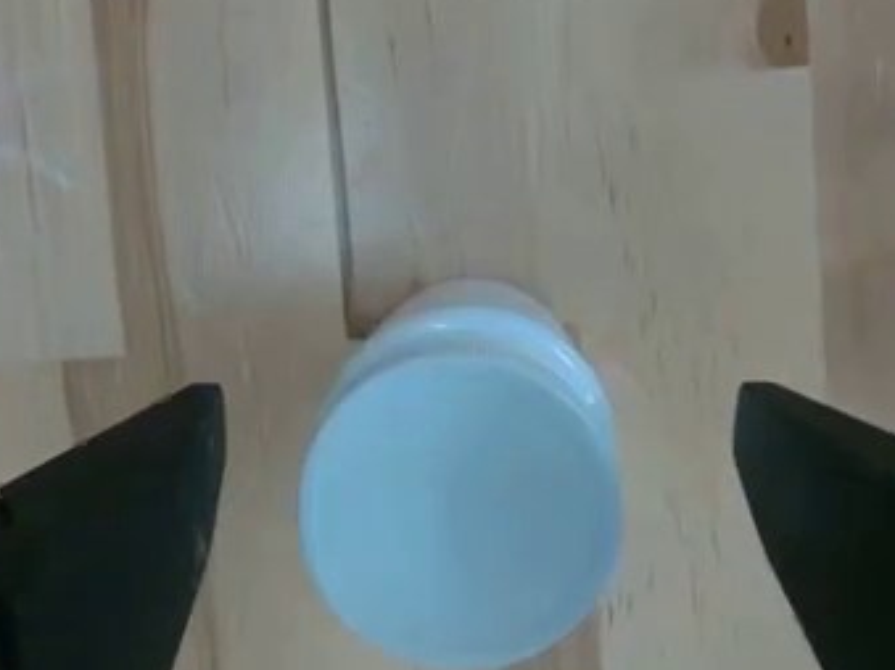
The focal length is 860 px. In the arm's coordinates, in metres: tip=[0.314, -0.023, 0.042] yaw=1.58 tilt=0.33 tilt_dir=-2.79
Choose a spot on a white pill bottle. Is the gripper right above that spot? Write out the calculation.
White pill bottle: pixel (458, 505)
Going straight down, the gripper lands at: (501, 431)
Gap right in the image ≈ -0.004 m
Gap up in the image ≈ -0.005 m
Image right, in the arm's axes = (cos(yaw), sin(yaw)) = (cos(1.58), sin(1.58)) = (-0.009, 1.000)
Image up, in the arm's axes = (-sin(yaw), cos(yaw)) = (-1.000, -0.009)
Move = gap right · image right + gap up · image up = -0.004 · (-0.009, 1.000) + (-0.005) · (-1.000, -0.009) = (0.005, -0.004) m
New position = tip + move = (0.314, -0.023) + (0.005, -0.004) = (0.319, -0.027) m
Length of the move = √(0.005² + (-0.004)²) = 0.006 m
Lined up (within 0.02 m)? 0.006 < 0.02, so yes
